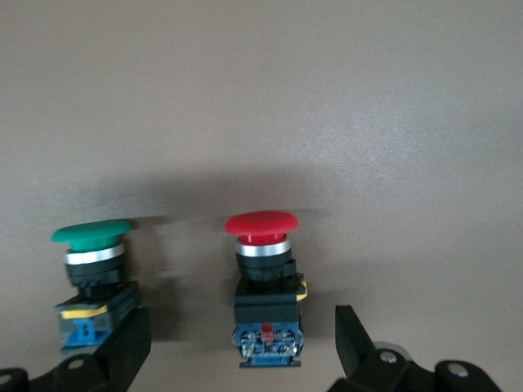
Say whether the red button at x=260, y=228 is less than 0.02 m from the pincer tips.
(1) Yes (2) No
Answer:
(2) No
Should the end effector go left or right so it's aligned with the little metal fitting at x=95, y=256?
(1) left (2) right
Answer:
(1) left
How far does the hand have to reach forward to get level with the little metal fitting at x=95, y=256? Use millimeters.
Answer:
19 mm
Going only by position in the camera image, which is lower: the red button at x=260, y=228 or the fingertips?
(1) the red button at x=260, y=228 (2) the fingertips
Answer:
(2) the fingertips
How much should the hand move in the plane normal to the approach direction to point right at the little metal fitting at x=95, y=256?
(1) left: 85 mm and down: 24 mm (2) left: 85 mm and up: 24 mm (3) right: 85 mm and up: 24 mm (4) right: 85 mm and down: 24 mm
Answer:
(2) left: 85 mm and up: 24 mm
